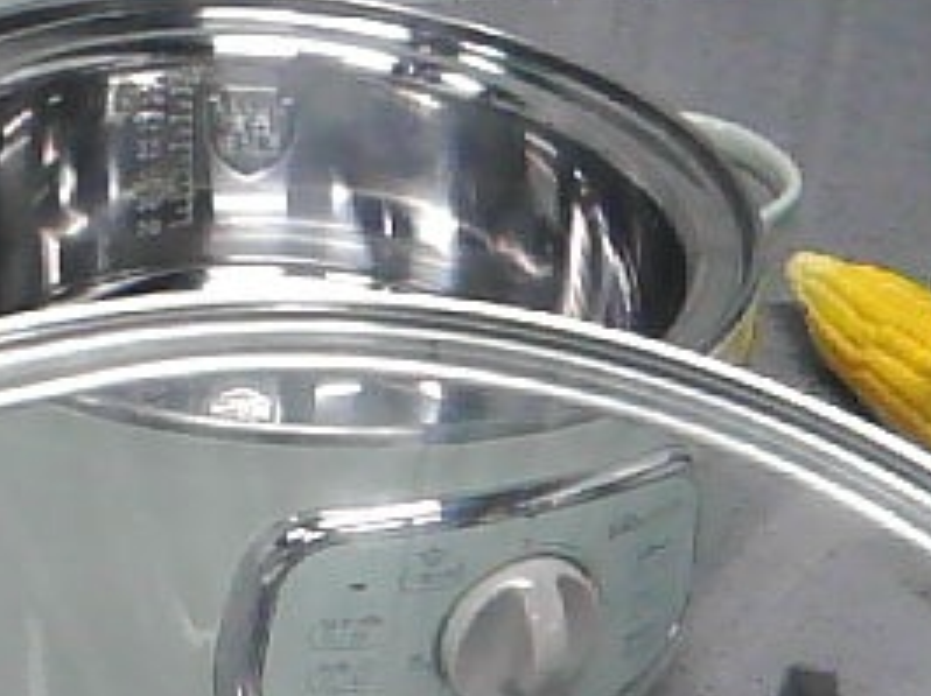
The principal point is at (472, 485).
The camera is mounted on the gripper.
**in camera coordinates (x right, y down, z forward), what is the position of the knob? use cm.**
(1.0, 3.2, 36.9)

